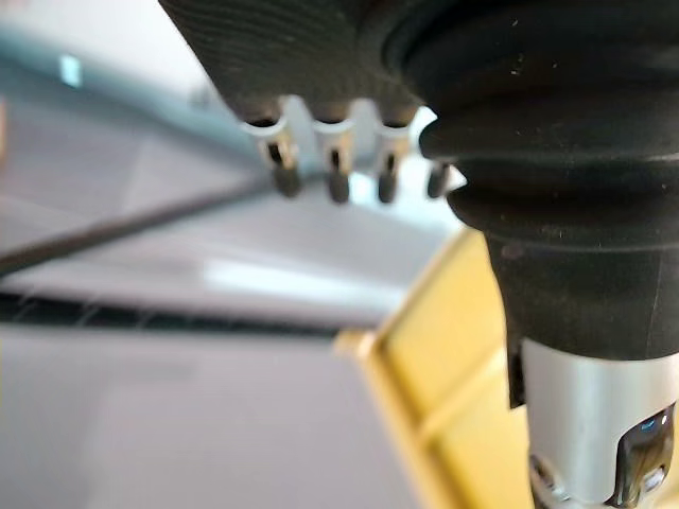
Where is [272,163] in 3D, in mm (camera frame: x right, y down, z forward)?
(-32, -43, 137)

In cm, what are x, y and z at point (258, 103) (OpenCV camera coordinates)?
(-2.7, -4.8, 9.7)

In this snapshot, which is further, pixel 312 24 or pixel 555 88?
pixel 312 24

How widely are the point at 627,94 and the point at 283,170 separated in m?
0.121

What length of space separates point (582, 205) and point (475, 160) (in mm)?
17

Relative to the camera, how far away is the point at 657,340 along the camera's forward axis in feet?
0.154

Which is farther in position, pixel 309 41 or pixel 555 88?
pixel 309 41

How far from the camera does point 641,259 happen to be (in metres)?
0.045

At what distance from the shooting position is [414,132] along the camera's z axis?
11.9cm

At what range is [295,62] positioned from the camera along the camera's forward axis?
0.248ft

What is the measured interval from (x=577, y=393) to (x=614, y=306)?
0.016 meters

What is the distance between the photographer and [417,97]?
0.062 metres

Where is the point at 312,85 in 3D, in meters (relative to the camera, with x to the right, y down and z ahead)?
(-0.009, -0.046, 0.084)

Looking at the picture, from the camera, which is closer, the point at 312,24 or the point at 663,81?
the point at 663,81

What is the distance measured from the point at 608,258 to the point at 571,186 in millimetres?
12

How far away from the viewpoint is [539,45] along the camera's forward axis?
0.134 ft

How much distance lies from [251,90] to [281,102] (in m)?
0.022

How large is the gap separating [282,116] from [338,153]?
2.9 centimetres

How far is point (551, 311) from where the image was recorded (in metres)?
0.054

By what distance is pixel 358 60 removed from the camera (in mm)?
71

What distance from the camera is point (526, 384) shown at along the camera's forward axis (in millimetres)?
63
